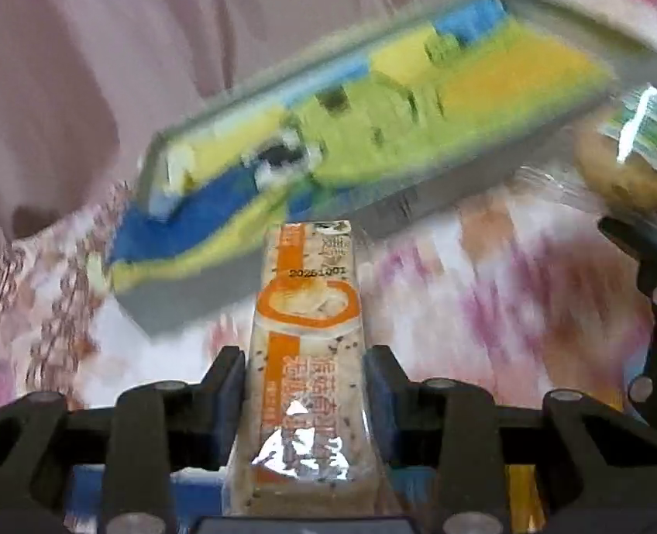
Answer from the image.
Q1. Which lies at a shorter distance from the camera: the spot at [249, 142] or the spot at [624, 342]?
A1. the spot at [624, 342]

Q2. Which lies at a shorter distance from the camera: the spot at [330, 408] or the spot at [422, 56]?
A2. the spot at [330, 408]

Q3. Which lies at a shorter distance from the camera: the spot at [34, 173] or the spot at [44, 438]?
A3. the spot at [44, 438]

